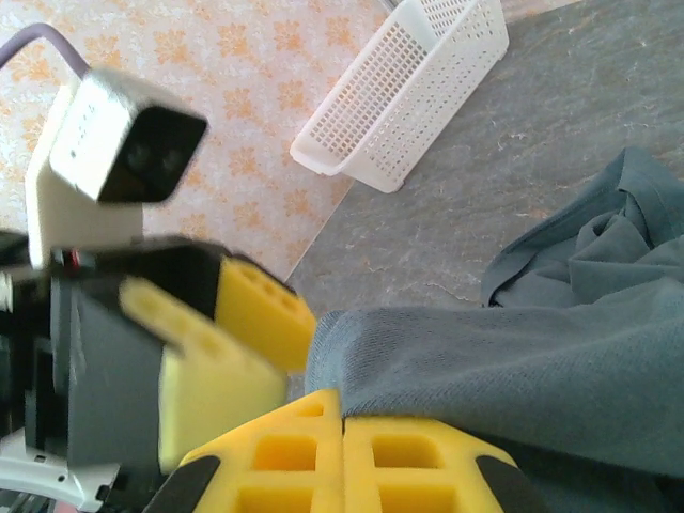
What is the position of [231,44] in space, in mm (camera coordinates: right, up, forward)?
(-183, 331, 659)

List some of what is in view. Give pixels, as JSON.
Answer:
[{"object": "t-shirt", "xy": [513, 362]}]

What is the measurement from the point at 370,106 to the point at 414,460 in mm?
737

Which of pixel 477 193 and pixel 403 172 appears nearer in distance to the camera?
pixel 477 193

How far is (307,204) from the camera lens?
30.83 inches

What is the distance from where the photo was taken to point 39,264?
0.495 ft

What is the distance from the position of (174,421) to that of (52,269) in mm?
75

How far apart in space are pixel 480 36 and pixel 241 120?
38.8 centimetres

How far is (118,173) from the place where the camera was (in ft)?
0.477

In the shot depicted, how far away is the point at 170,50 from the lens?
625mm

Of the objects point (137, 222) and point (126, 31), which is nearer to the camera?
point (137, 222)

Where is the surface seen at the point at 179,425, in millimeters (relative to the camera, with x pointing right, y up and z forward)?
(-46, -48, 115)

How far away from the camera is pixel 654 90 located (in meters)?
0.375

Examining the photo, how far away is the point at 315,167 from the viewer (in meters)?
0.595

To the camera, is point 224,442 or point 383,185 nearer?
point 224,442

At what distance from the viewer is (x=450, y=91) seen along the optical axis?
0.562 meters

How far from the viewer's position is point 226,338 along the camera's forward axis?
0.440ft

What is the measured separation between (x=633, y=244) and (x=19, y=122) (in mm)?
729
